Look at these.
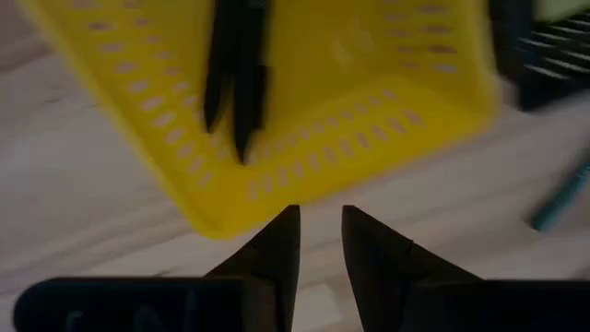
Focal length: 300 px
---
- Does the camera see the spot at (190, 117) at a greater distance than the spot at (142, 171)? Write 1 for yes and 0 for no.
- 0
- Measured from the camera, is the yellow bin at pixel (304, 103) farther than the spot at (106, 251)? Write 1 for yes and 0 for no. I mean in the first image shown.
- 0
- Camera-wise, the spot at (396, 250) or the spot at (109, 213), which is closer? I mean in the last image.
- The spot at (396, 250).
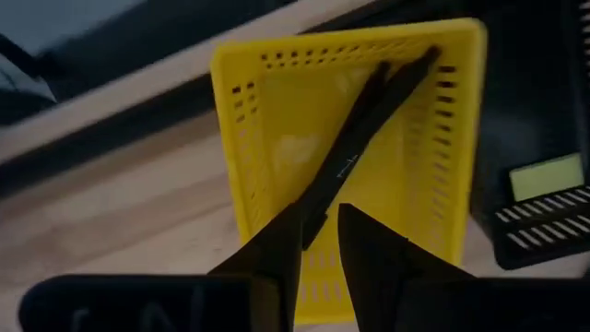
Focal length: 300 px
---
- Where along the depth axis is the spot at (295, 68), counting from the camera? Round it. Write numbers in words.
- Seventeen centimetres.
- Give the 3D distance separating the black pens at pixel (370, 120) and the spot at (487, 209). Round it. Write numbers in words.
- Ten centimetres.
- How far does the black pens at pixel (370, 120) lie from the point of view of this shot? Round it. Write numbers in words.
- Seventeen centimetres.
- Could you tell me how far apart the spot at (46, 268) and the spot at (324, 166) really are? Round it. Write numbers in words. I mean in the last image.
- Twenty-two centimetres.
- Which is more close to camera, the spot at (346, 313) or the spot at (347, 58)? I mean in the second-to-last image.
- The spot at (347, 58).
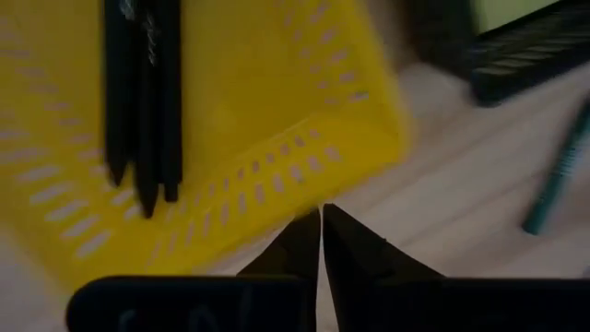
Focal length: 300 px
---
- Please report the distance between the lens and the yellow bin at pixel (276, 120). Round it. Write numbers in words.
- Fourteen centimetres.
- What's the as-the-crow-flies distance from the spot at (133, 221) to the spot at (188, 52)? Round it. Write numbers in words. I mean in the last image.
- Eight centimetres.
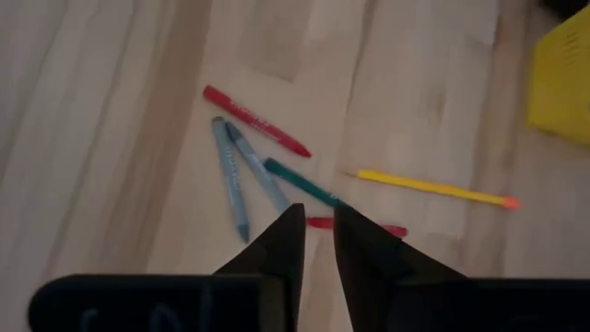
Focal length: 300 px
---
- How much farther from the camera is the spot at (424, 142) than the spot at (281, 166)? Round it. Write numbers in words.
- Four centimetres.
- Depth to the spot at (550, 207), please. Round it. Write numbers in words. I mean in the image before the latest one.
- Seventeen centimetres.
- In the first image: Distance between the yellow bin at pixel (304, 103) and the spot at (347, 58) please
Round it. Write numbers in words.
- Three centimetres.
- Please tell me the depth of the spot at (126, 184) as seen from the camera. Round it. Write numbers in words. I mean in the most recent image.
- Eighteen centimetres.
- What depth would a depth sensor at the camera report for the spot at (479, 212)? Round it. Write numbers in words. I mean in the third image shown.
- Seventeen centimetres.
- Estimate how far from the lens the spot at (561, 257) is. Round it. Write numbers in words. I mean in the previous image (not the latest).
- Nineteen centimetres.
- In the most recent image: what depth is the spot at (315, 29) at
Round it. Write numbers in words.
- Twenty-three centimetres.
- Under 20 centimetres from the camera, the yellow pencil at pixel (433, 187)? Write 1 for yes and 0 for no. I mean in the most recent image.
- 0
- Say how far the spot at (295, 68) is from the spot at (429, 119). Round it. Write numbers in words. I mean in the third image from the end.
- Eight centimetres.
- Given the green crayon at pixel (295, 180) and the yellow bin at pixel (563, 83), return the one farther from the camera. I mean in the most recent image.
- The yellow bin.
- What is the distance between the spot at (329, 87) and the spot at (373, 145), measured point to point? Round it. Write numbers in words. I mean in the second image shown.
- Five centimetres.
